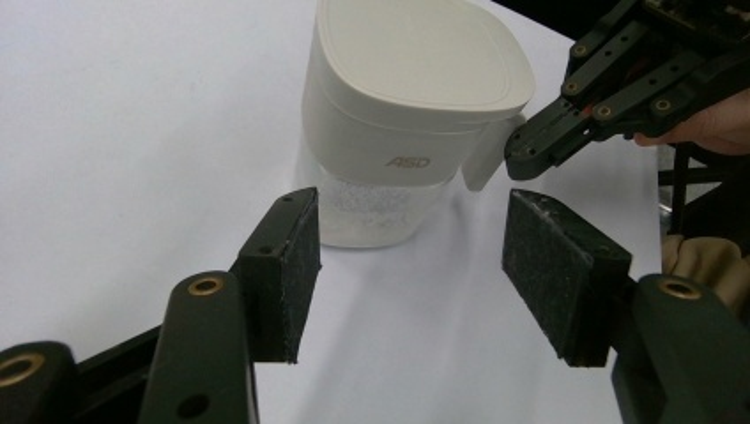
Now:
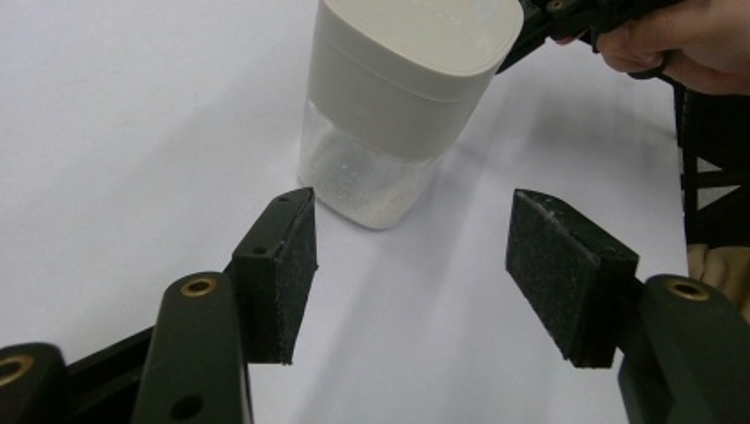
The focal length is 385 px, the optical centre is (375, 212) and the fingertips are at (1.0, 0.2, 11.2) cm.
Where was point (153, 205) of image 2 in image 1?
[153, 197]
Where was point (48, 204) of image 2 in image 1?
[49, 189]
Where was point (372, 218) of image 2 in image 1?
[371, 237]
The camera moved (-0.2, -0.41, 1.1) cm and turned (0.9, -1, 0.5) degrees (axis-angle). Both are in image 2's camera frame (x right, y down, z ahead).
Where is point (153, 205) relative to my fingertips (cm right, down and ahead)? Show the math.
In image 1: (153, 197)
Lens distortion: small
Corrected for the turn = (153, 197) rotated by (-0.9, 1, -0.5) degrees = (162, 205)
Disparity in x = 162 − 153 = 9 px, too small to triangulate
Depth by eye ≈ 20.1 cm
Right of the camera = (x − centre x) × depth / focal length = (153 − 375) × 20.1 / 385 = -11.6 cm
Down from the camera = (y − centre y) × depth / focal length = (205 − 212) × 20.1 / 385 = -0.4 cm
From the fingertips = (right, down, depth) − fingertips = (-11.6, -0.4, 20.1) − (1.0, 0.2, 11.2) = (-12.6, -0.6, 8.9) cm
Between the fingers? no
